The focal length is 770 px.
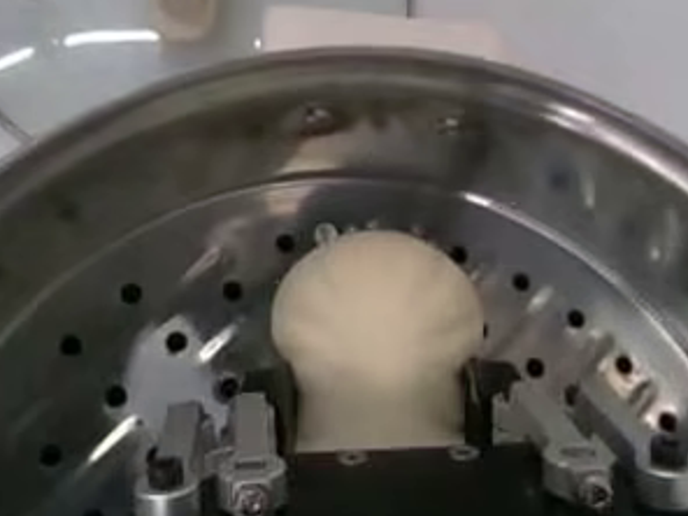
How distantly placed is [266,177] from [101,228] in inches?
2.22

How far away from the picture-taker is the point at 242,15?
0.454 meters

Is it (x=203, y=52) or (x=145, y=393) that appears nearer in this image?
(x=145, y=393)

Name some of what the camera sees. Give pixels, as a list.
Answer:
- baozi [377,333]

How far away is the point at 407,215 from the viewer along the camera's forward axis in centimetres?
26.3

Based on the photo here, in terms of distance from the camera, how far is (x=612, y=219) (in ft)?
0.777

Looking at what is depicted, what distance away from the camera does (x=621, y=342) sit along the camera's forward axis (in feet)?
0.884

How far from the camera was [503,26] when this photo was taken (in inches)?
19.11

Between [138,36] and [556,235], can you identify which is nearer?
[556,235]

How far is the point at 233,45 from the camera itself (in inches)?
17.55

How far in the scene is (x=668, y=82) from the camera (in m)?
0.493

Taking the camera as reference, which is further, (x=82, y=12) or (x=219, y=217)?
(x=82, y=12)

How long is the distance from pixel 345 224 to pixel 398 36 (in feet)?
0.213

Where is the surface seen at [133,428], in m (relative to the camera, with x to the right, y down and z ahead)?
(-0.071, 0.057, 0.261)

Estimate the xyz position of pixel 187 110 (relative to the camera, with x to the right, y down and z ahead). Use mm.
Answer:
(-43, -41, 209)

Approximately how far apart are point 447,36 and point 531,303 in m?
0.098

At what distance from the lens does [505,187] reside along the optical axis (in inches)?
9.87

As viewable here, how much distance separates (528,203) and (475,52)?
0.173 feet
